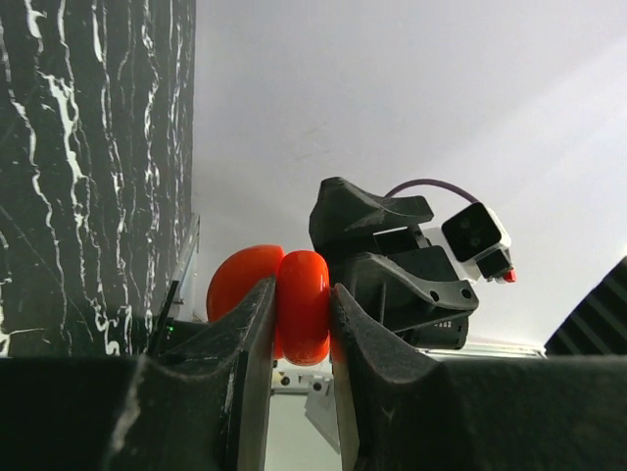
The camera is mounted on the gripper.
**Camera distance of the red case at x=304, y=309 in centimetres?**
13.4

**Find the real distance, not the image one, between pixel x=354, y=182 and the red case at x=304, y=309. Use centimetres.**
60.4

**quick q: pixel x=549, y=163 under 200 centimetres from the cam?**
Yes.

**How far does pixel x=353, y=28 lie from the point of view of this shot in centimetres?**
57.9

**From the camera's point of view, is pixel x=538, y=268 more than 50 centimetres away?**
Yes.

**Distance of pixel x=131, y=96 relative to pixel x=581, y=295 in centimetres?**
103.5

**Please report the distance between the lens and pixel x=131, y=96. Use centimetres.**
30.4

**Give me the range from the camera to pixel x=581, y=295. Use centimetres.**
91.2

